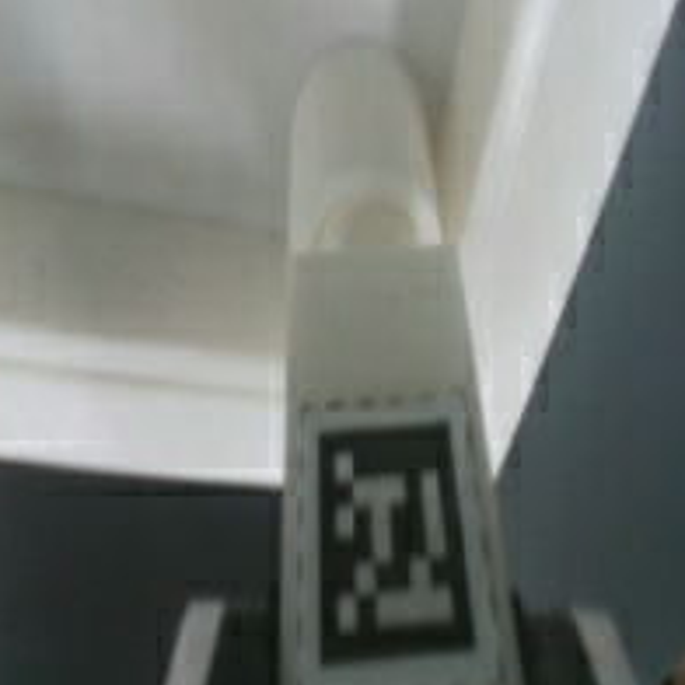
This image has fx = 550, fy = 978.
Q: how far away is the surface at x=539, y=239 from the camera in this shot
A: ~11.5 cm.
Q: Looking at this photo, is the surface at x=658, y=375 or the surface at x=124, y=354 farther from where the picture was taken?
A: The surface at x=658, y=375.
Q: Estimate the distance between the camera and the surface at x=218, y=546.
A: ~21.9 cm.
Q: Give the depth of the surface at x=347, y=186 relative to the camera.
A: ~10.6 cm.
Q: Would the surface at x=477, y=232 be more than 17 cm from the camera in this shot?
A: No.
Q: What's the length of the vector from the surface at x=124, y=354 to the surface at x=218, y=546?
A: ~10.0 cm.
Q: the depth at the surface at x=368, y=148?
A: ~10.8 cm.
